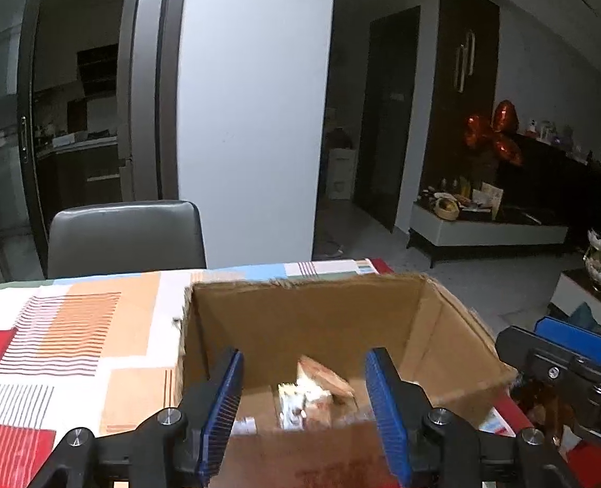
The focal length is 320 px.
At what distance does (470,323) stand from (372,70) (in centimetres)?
338.9

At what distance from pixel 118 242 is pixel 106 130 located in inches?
122.00

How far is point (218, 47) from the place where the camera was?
1.059 m

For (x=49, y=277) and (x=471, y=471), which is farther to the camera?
(x=49, y=277)

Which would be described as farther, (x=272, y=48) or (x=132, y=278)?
(x=272, y=48)

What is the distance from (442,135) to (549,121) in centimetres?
150.3

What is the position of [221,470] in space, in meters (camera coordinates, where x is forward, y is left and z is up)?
(0.156, 0.049, -0.135)

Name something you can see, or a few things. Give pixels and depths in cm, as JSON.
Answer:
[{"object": "cardboard box", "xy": [446, 336], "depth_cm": 27.6}]

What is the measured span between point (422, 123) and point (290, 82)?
1.536 metres

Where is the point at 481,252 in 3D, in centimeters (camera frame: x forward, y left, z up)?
(252.1, -157.8, -4.8)

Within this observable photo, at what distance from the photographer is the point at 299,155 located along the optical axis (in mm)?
1337

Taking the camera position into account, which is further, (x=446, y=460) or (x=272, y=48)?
(x=272, y=48)

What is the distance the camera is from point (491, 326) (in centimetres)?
164.9

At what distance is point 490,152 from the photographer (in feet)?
7.558

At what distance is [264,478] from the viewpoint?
0.170 m

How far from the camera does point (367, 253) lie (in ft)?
7.958

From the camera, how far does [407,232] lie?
2662 mm

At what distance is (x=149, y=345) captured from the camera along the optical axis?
0.393 metres
